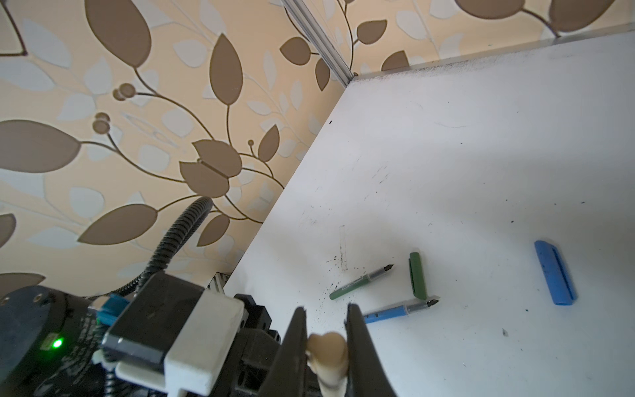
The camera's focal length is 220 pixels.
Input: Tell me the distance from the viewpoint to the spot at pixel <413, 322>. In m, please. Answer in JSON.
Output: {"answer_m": 0.29}
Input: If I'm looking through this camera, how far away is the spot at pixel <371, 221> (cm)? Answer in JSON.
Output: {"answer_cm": 40}
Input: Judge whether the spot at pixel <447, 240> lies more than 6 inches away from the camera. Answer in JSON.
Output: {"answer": true}
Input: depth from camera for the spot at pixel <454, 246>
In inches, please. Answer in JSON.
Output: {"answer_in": 12}
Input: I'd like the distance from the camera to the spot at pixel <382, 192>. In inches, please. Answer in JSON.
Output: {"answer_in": 16}
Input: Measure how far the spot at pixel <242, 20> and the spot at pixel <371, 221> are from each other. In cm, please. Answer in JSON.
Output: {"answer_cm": 57}
